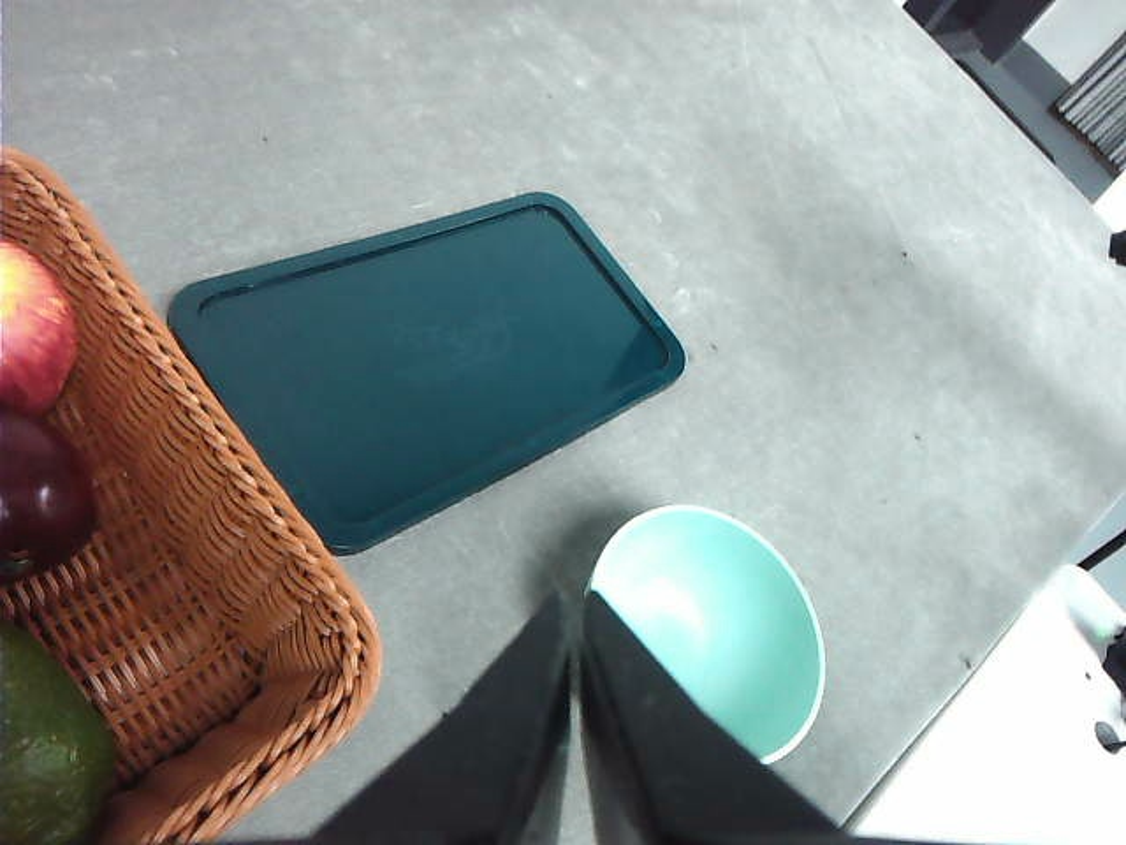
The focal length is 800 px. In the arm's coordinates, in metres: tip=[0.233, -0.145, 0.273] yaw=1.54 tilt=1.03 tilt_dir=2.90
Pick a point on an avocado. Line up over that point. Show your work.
Avocado: at (57, 740)
Where the gripper would land: below the picture
Offset right in the picture ≈ -0.111 m
Offset up in the picture ≈ 0.023 m
Picture right, in the arm's axes = (cos(yaw), sin(yaw)) = (cos(1.54), sin(1.54)) = (0.031, 1.000)
Picture up, in the arm's axes = (-sin(yaw), cos(yaw)) = (-1.000, 0.031)
Move = offset right × picture right + offset up × picture up = -0.111 × (0.031, 1.000) + 0.023 × (-1.000, 0.031) = (-0.026, -0.110) m
Goal = tip + move = (0.233, -0.145) + (-0.026, -0.110) = (0.207, -0.255) m
Distance to move = √((-0.026)² + (-0.110)²) = 0.113 m
Lined up before moving (within 0.02 m)? 0.113 ≥ 0.02, so no
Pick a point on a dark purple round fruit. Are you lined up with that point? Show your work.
Dark purple round fruit: at (44, 479)
Where the gripper would land: below the picture
Offset right in the picture ≈ -0.139 m
Offset up in the picture ≈ 0.105 m
Picture right, in the arm's axes = (cos(yaw), sin(yaw)) = (cos(1.54), sin(1.54)) = (0.031, 1.000)
Picture up, in the arm's axes = (-sin(yaw), cos(yaw)) = (-1.000, 0.031)
Move = offset right × picture right + offset up × picture up = -0.139 × (0.031, 1.000) + 0.105 × (-1.000, 0.031) = (-0.109, -0.136) m
Goal = tip + move = (0.233, -0.145) + (-0.109, -0.136) = (0.124, -0.281) m
Distance to move = √((-0.109)² + (-0.136)²) = 0.174 m
Lined up (within 0.02 m)? 0.174 ≥ 0.02, so no
